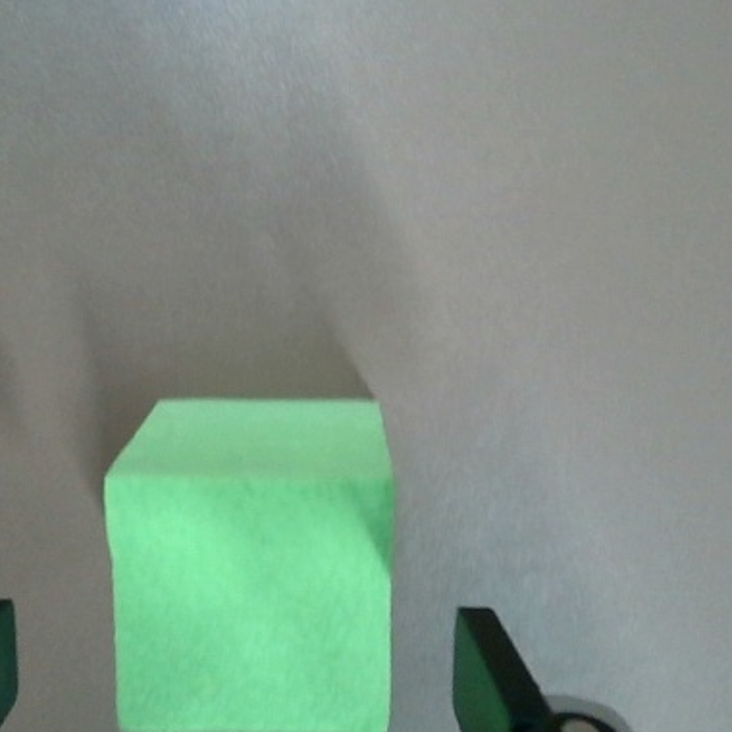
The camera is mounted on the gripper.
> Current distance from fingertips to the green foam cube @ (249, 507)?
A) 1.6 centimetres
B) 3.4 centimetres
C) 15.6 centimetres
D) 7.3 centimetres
B
